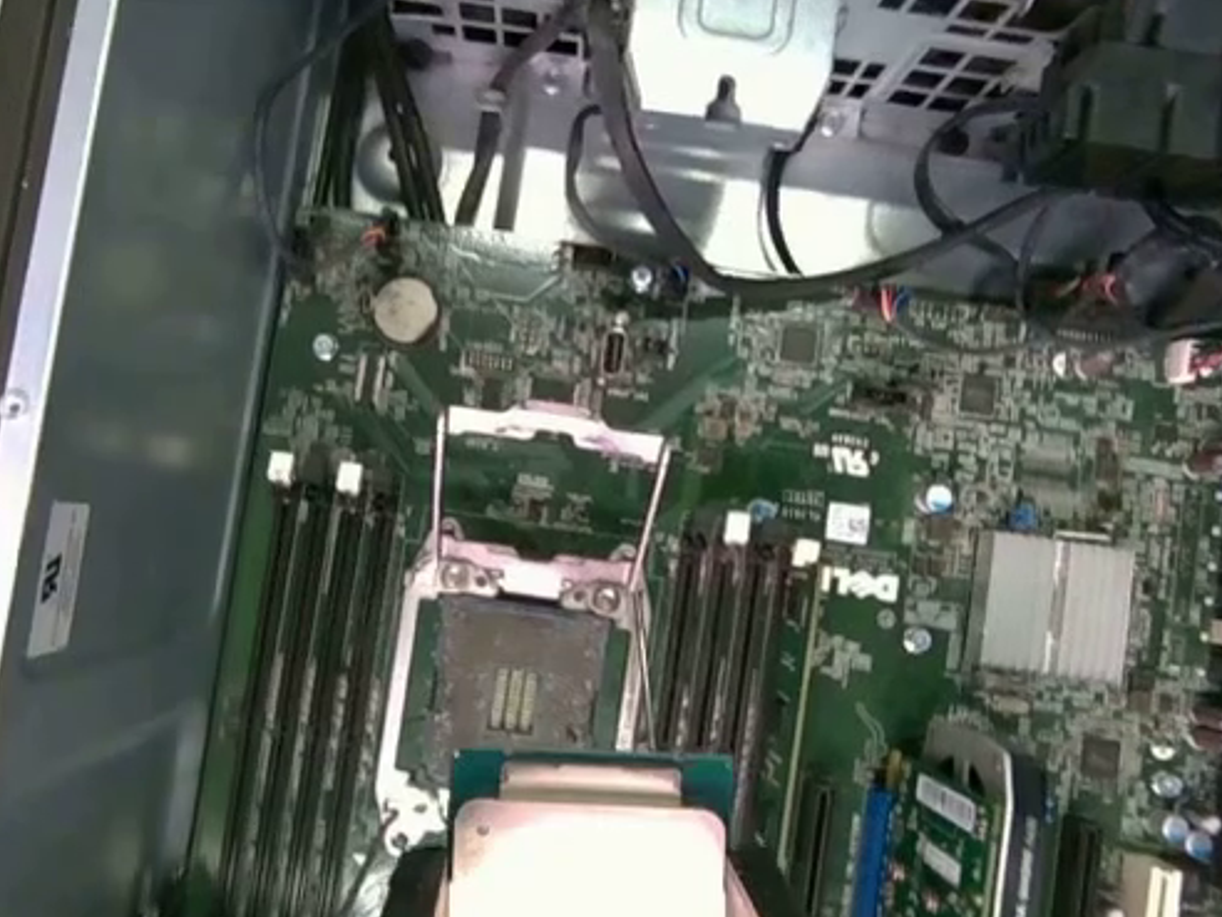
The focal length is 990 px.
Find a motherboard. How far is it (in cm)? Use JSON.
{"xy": [570, 505], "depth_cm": 30.6}
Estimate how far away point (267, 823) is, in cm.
29.8
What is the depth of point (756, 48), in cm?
23.0
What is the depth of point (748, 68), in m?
0.230
